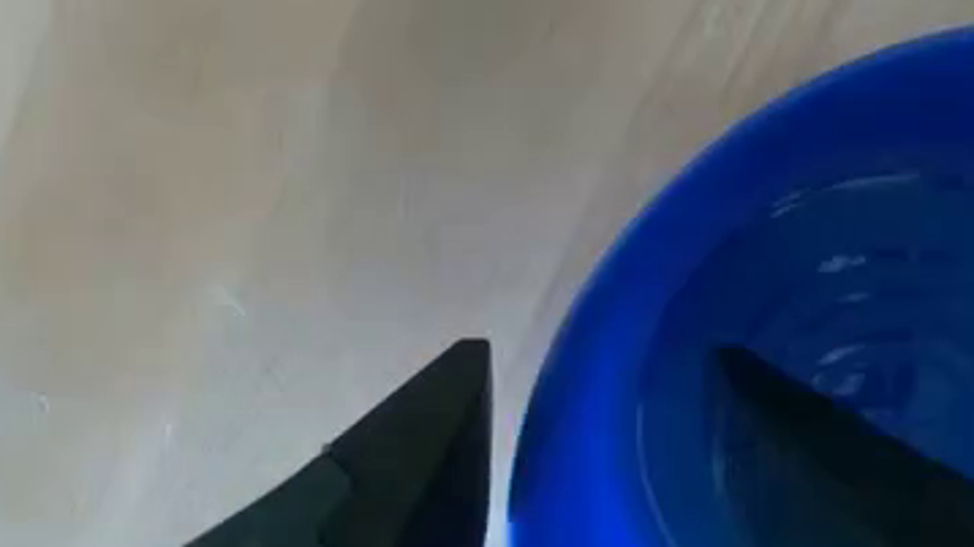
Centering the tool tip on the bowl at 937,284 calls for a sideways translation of 49 millimeters right.
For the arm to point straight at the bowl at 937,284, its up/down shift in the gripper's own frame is 5 millimeters up.
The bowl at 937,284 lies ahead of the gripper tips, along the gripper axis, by 23 millimeters.
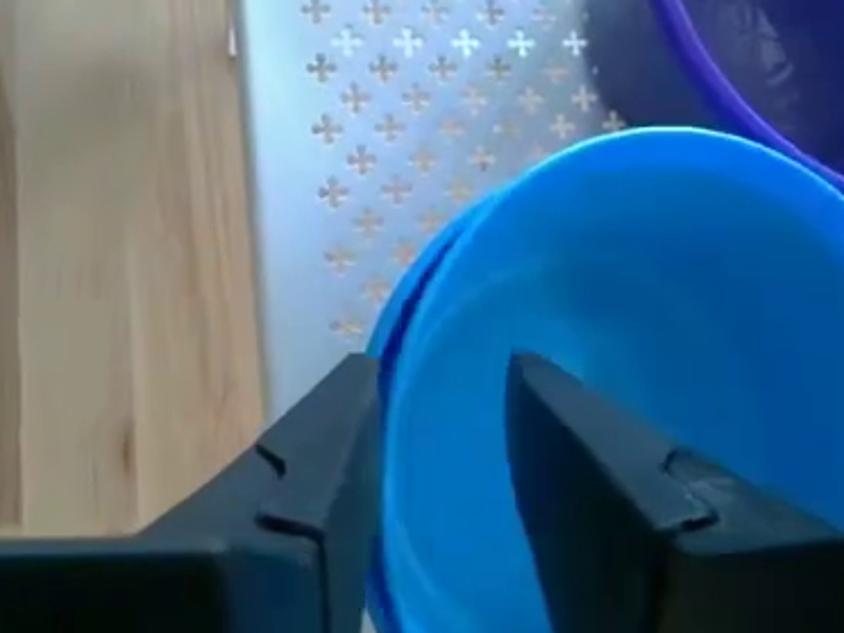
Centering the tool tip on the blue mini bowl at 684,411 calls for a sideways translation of 59 millimeters right.
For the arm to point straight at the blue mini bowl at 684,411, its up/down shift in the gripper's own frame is 36 millimeters down.
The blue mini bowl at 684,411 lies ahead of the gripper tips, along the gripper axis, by 49 millimeters.
